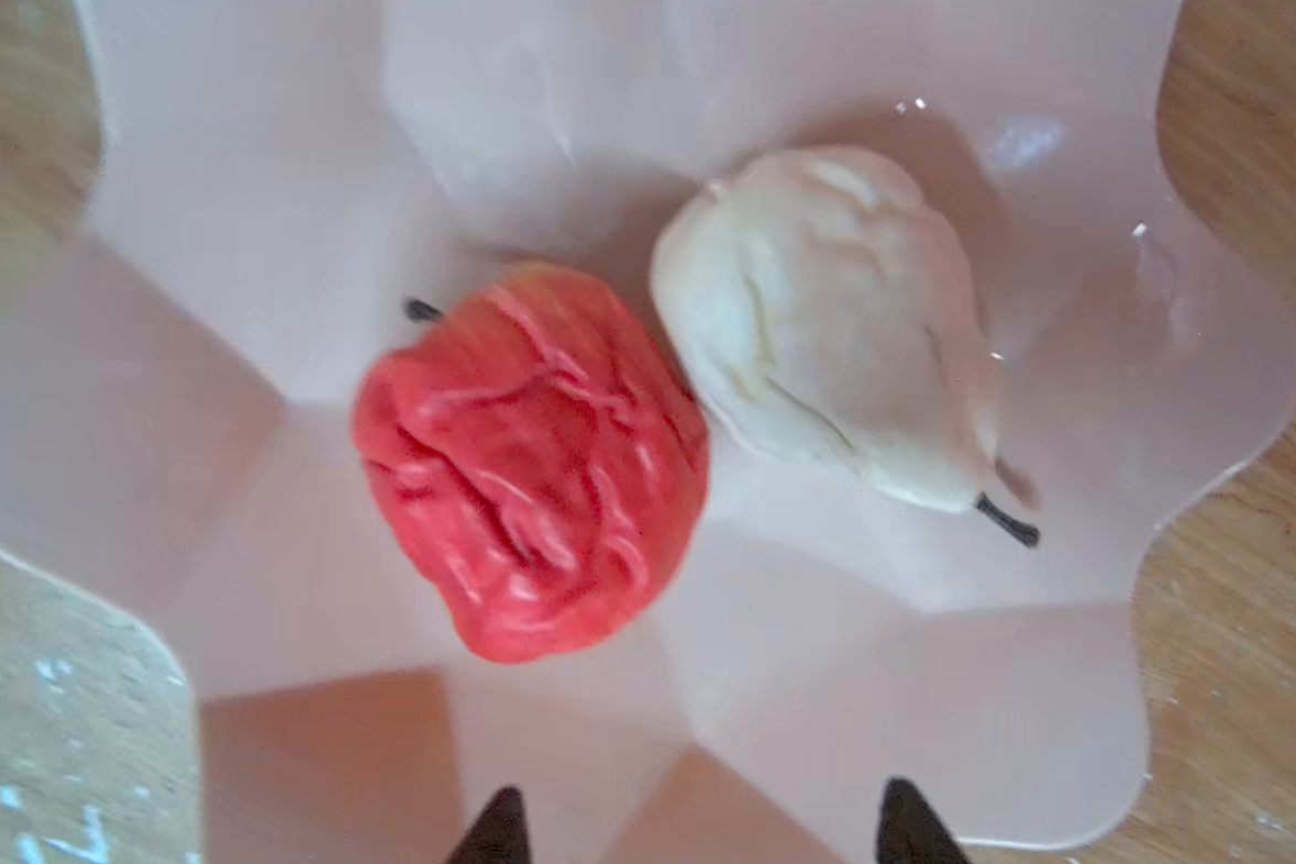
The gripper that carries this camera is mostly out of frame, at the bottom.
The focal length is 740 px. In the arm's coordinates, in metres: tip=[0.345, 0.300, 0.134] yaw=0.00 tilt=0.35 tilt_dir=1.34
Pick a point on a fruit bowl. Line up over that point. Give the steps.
Fruit bowl: at (250, 104)
Where the gripper would land: (662, 529)
Gap right in the image ≈ -0.080 m
Gap up in the image ≈ 0.097 m
Image right, in the arm's axes = (cos(yaw), sin(yaw)) = (cos(0.00), sin(0.00)) = (1.000, 0.000)
Image up, in the arm's axes = (-sin(yaw), cos(yaw)) = (0.000, 1.000)
Move = gap right × image right + gap up × image up = -0.080 × (1.000, 0.000) + 0.097 × (0.000, 1.000) = (-0.080, 0.097) m
Goal = tip + move = (0.345, 0.300) + (-0.080, 0.097) = (0.265, 0.397) m
Length of the move = √((-0.080)² + 0.097²) = 0.126 m
Lined up already (within 0.02 m)? 0.126 ≥ 0.02, so no
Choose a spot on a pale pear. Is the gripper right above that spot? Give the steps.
Pale pear: at (827, 335)
Where the gripper would land: (662, 529)
Gap right in the image ≈ 0.030 m
Gap up in the image ≈ 0.055 m
Image right, in the arm's axes = (cos(yaw), sin(yaw)) = (cos(0.00), sin(0.00)) = (1.000, 0.000)
Image up, in the arm's axes = (-sin(yaw), cos(yaw)) = (0.000, 1.000)
Move = gap right × image right + gap up × image up = 0.030 × (1.000, 0.000) + 0.055 × (0.000, 1.000) = (0.030, 0.055) m
Goal = tip + move = (0.345, 0.300) + (0.030, 0.055) = (0.375, 0.355) m
Length of the move = √(0.030² + 0.055²) = 0.063 m
Lined up (within 0.02 m)? 0.063 ≥ 0.02, so no
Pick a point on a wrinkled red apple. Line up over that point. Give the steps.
Wrinkled red apple: at (530, 467)
Where the gripper would land: (662, 529)
Gap right in the image ≈ -0.026 m
Gap up in the image ≈ 0.034 m
Image right, in the arm's axes = (cos(yaw), sin(yaw)) = (cos(0.00), sin(0.00)) = (1.000, 0.000)
Image up, in the arm's axes = (-sin(yaw), cos(yaw)) = (0.000, 1.000)
Move = gap right × image right + gap up × image up = -0.026 × (1.000, 0.000) + 0.034 × (0.000, 1.000) = (-0.026, 0.034) m
Goal = tip + move = (0.345, 0.300) + (-0.026, 0.034) = (0.319, 0.334) m
Length of the move = √((-0.026)² + 0.034²) = 0.043 m
Lined up already (within 0.02 m)? 0.043 ≥ 0.02, so no
